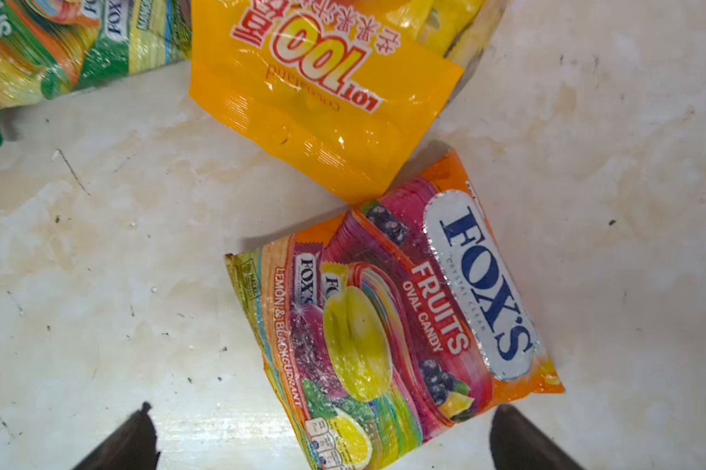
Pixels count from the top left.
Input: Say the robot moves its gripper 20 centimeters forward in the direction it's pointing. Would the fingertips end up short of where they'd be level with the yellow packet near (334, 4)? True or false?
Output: false
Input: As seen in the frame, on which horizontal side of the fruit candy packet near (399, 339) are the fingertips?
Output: left
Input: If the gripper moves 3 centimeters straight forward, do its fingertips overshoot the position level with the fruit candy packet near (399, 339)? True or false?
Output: false
